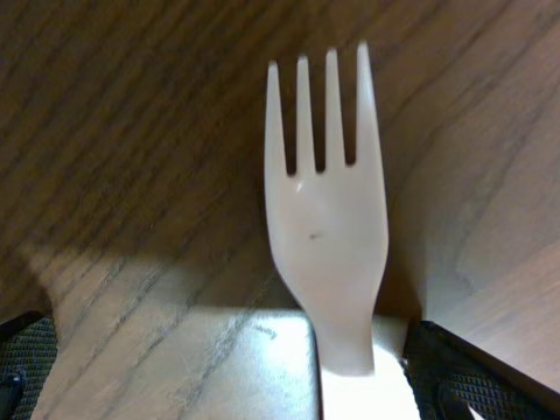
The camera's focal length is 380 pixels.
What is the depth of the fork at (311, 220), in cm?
7.7
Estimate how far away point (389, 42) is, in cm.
7.2
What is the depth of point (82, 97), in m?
0.078
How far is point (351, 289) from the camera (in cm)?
8.2
